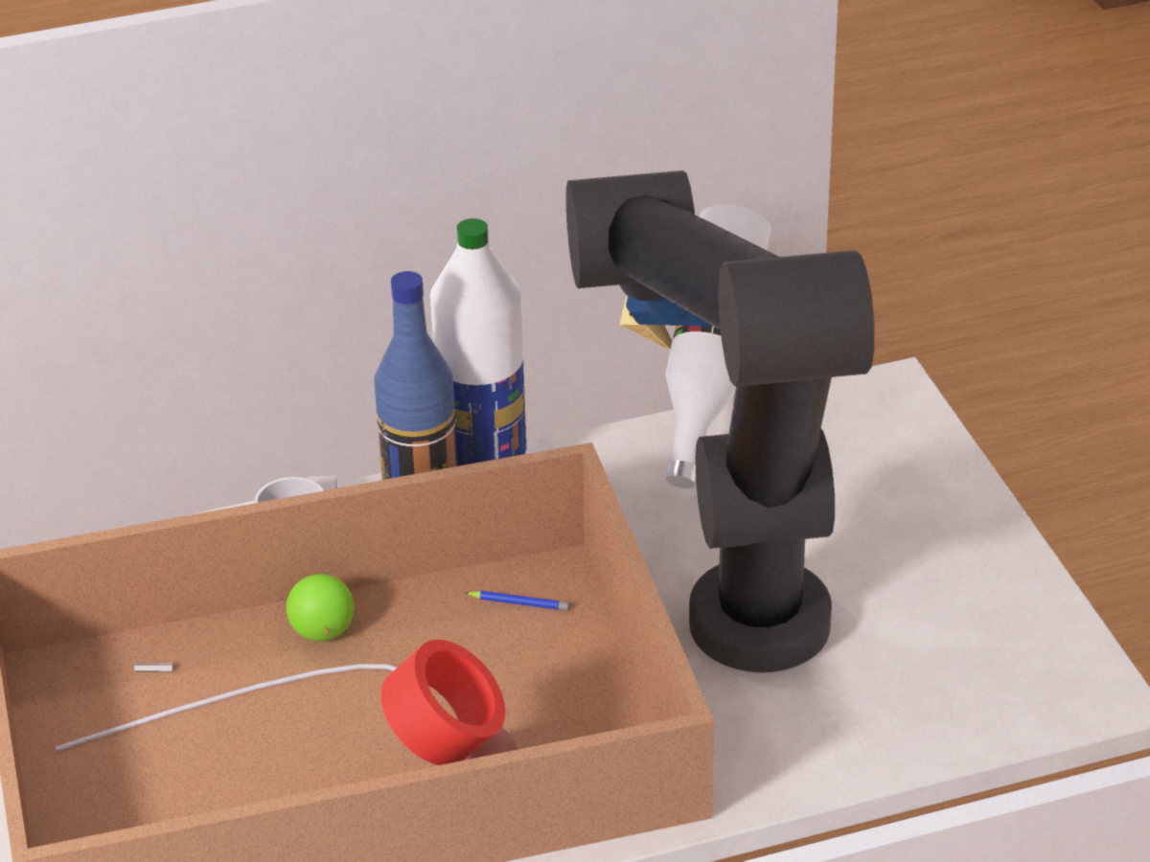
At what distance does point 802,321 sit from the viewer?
2231 millimetres

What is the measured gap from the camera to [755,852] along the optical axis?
3399 mm

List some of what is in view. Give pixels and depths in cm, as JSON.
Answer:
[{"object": "pen", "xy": [520, 600], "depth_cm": 265.8}]

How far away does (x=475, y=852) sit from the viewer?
2.390 meters

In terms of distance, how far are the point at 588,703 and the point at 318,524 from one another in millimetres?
313

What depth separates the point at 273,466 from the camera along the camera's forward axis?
313.8 cm

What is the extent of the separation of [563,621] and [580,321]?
0.594 m

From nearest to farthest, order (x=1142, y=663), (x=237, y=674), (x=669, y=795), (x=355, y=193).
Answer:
(x=669, y=795) < (x=237, y=674) < (x=355, y=193) < (x=1142, y=663)

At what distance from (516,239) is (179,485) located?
1.549 ft

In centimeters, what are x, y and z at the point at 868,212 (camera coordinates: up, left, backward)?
(35.7, -47.9, -449.6)

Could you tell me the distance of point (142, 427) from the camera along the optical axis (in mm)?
3047

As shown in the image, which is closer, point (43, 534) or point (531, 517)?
point (531, 517)

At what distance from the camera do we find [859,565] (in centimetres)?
270.5

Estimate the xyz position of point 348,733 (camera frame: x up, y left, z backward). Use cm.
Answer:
(-27.8, 20.8, -253.1)

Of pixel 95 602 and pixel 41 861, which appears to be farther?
pixel 95 602

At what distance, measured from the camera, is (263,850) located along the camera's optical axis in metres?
2.320

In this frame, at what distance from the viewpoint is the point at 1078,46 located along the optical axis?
16.058 ft

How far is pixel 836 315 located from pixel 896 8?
2.883 meters
